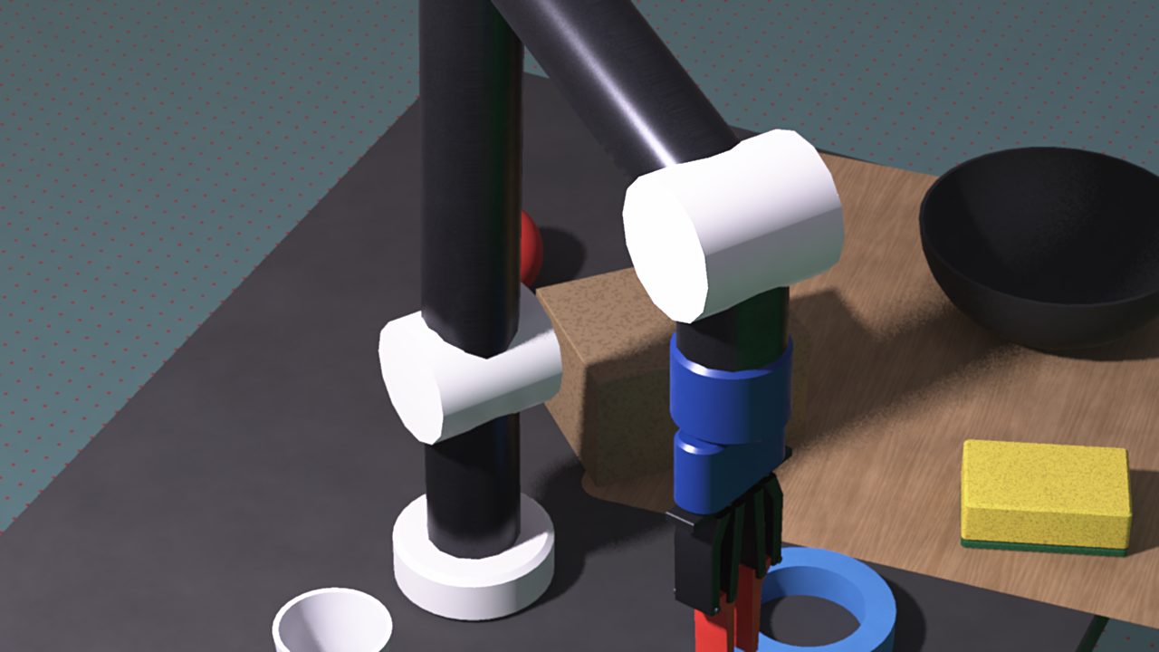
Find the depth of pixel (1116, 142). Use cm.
412 cm.
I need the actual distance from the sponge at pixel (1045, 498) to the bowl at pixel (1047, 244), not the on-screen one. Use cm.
32 cm.
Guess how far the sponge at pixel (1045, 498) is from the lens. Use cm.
216 cm.
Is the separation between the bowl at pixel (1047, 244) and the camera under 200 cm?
No.
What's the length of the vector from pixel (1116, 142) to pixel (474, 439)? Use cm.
220 cm.
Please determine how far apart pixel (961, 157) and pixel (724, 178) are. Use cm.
243 cm.
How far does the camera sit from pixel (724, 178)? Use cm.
170 cm.
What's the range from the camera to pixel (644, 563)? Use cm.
217 cm.
